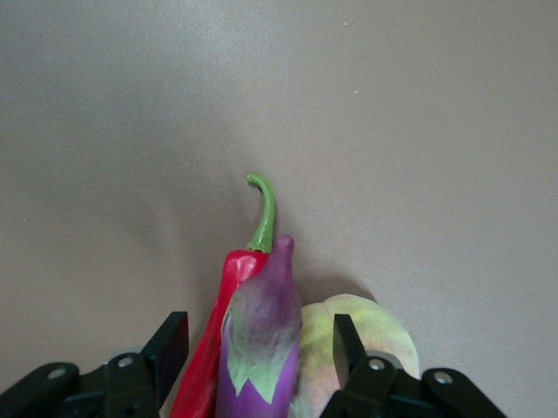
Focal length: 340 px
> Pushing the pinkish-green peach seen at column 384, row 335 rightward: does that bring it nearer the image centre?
no
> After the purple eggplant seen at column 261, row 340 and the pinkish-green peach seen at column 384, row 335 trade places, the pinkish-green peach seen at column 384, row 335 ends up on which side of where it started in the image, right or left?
left
